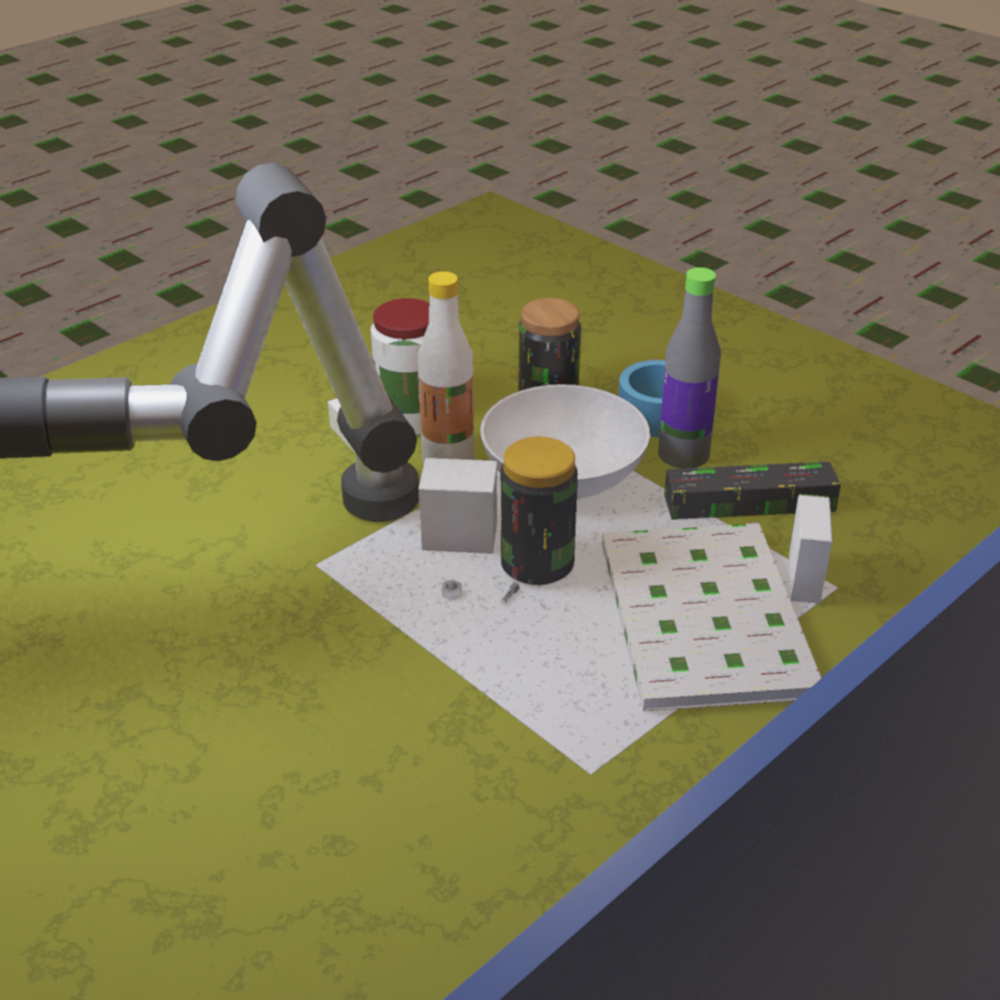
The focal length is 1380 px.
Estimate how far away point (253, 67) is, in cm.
534.9
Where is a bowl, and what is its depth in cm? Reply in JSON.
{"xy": [576, 422], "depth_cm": 160.2}
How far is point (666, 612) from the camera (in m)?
1.35
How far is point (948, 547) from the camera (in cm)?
145.4
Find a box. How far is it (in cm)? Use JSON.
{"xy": [458, 505], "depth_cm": 141.0}
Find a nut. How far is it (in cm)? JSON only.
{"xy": [451, 589], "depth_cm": 139.9}
